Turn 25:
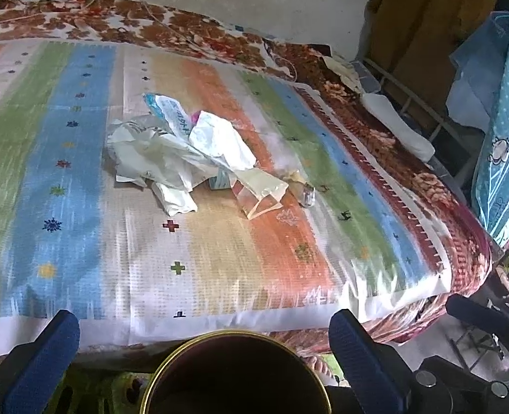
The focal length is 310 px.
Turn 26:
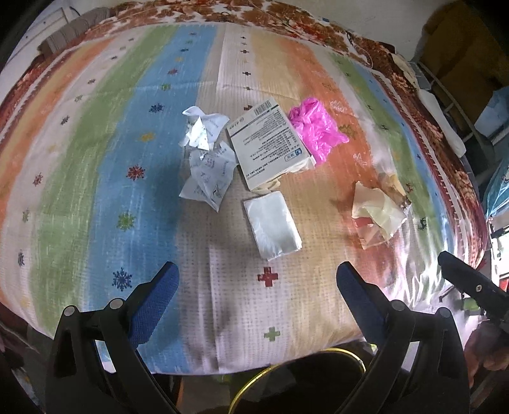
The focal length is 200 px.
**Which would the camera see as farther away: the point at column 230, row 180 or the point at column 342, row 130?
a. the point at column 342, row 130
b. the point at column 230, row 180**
a

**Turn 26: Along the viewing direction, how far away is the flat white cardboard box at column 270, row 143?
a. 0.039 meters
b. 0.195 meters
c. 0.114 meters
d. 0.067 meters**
b

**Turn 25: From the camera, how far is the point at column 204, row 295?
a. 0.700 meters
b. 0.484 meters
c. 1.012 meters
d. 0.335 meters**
d

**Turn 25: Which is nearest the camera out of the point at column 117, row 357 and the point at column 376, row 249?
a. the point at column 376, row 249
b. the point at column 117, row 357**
b

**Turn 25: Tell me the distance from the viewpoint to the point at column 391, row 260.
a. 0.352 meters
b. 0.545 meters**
b

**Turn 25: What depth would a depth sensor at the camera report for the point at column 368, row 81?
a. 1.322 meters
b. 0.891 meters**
a

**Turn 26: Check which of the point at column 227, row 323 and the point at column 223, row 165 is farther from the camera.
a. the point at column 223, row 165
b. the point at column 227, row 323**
a

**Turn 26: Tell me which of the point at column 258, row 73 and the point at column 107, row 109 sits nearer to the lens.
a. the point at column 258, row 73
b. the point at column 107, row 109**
b

